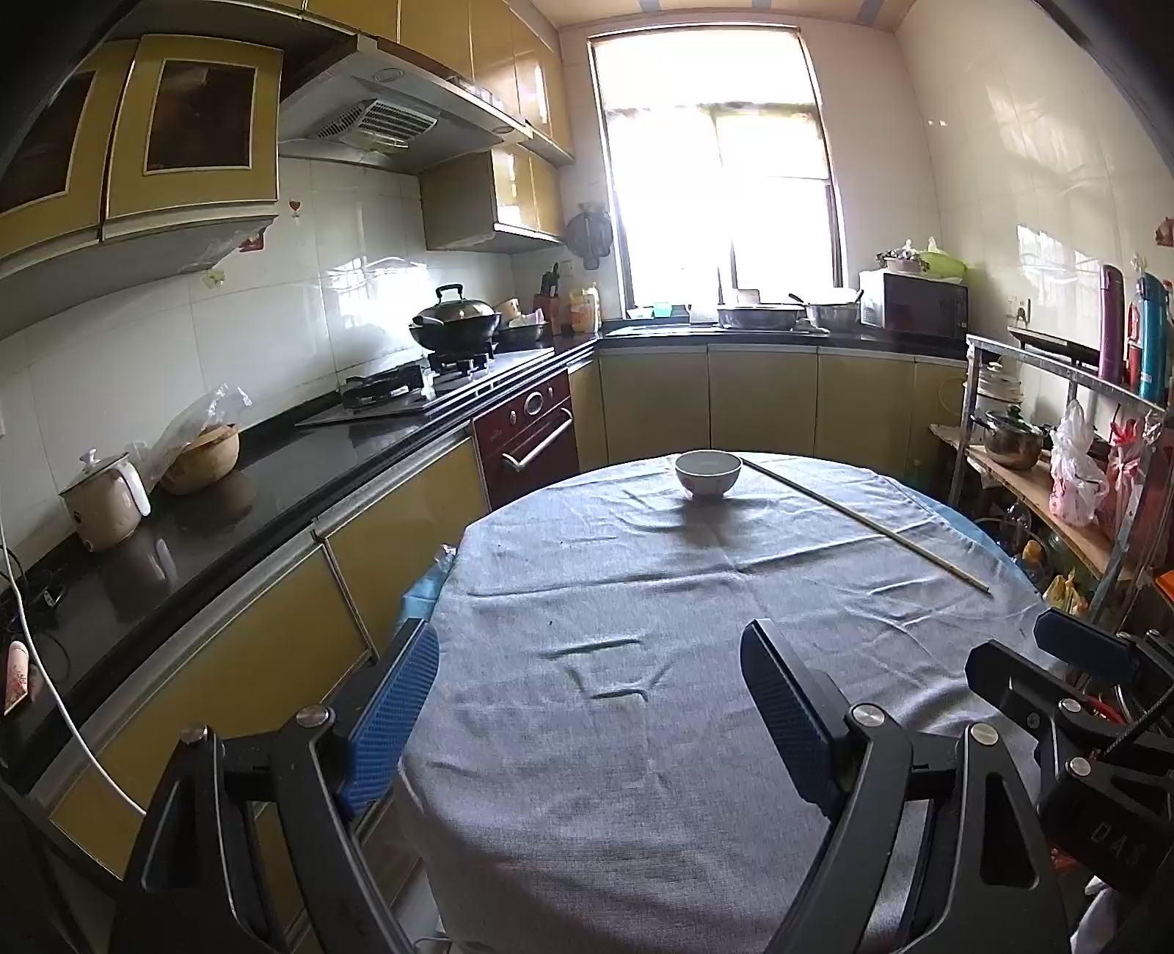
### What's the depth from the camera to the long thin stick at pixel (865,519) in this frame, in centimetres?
approximately 60.1 cm

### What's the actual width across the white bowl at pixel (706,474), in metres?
approximately 0.102 m

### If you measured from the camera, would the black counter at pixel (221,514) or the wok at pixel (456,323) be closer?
the black counter

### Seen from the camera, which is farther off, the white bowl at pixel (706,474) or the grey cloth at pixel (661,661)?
the white bowl

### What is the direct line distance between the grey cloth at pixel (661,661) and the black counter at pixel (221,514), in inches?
approximately 24.0 in

